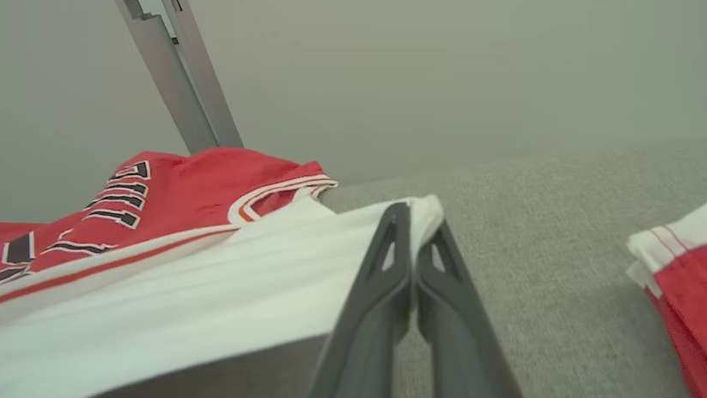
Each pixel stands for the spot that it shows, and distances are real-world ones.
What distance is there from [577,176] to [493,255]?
0.338 ft

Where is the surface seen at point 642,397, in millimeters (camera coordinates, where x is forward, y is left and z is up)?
(154, -110, -76)

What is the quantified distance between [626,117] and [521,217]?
435mm

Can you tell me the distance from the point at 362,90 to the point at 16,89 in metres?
0.433

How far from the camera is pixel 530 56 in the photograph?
52.0cm

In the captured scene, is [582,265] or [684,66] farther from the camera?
[684,66]

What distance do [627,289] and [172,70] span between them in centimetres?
54.4

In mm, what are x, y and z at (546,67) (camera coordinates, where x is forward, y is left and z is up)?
(528, -251, 172)

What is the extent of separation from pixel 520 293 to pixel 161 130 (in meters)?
0.534

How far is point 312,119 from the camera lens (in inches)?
22.91

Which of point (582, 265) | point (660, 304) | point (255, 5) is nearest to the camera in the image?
point (660, 304)

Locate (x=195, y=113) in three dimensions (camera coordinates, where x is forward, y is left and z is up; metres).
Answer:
(0.585, 0.208, 0.114)

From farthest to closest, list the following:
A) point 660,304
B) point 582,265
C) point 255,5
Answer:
1. point 255,5
2. point 582,265
3. point 660,304

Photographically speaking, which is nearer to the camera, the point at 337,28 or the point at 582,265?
the point at 582,265

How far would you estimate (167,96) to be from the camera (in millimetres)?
570

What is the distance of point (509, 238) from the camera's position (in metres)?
0.238

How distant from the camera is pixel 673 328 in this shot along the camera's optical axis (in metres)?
0.151

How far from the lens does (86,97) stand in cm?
56.9

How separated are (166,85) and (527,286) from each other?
1.693 ft

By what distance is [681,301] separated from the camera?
14.8cm

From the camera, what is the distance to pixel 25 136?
1.971ft

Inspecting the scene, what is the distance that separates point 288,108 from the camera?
0.574 meters

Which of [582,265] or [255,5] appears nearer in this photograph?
[582,265]
